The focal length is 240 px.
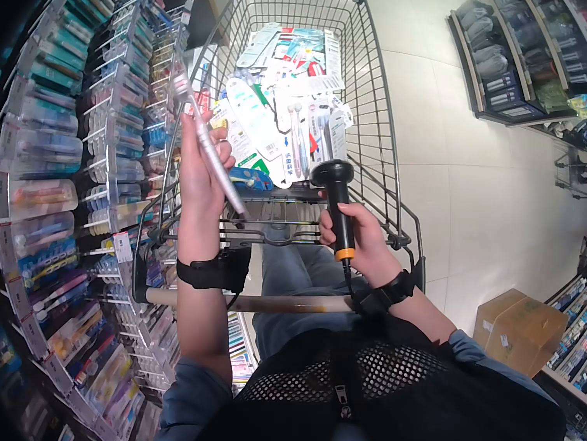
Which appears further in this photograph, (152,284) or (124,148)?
(152,284)

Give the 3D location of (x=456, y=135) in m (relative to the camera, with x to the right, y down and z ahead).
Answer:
(1.070, -0.592, 1.250)

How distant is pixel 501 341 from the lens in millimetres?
1112

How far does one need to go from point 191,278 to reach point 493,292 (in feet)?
7.291

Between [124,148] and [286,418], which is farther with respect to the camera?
[124,148]

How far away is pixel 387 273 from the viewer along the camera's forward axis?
314 mm

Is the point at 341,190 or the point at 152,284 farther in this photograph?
the point at 152,284

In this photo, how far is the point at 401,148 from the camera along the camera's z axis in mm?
1369

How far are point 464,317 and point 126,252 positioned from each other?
7.159 ft

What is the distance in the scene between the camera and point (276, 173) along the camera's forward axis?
1.899 feet

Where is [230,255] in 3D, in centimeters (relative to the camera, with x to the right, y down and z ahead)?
(-7.9, 4.3, 28.8)

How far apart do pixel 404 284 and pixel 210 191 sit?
11.08 inches

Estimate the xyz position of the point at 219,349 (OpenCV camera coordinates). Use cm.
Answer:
(-11.2, 18.3, 29.7)

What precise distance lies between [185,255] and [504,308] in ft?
7.641

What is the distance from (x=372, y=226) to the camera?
0.307 meters

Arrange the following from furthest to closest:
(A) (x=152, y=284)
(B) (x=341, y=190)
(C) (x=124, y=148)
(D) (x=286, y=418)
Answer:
(A) (x=152, y=284) > (C) (x=124, y=148) > (B) (x=341, y=190) > (D) (x=286, y=418)

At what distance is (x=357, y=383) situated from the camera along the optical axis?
0.628 ft

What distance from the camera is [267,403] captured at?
188mm

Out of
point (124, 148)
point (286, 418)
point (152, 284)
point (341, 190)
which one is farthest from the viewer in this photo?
point (152, 284)

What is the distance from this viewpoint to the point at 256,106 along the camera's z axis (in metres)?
0.527

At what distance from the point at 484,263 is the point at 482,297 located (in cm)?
33.7

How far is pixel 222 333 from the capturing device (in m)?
0.305

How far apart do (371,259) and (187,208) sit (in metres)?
0.246
